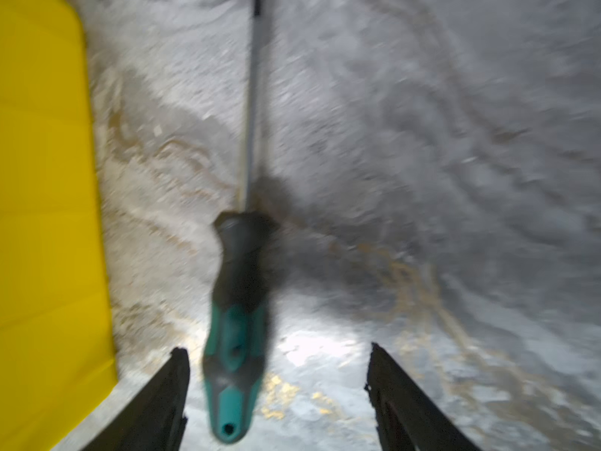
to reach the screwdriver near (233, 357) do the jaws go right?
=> no
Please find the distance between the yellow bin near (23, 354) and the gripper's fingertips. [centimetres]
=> 11.6 centimetres
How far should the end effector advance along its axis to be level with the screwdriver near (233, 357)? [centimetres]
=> 1.6 centimetres
